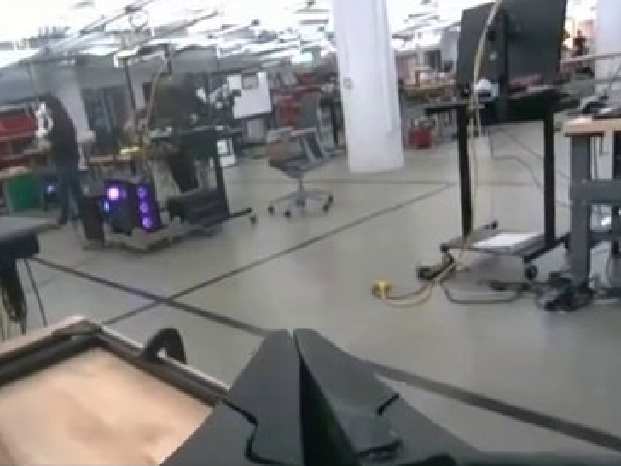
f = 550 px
The point at column 601, row 309 has a depth from the camera of 268 cm.
The distance from the point at column 195, row 354 to the point at column 422, row 265 is 154 cm.
The point at column 422, row 265 lies at roughly 352 cm from the camera.
The distance between the camera and the point at column 335, row 239 comes out to 430 cm.
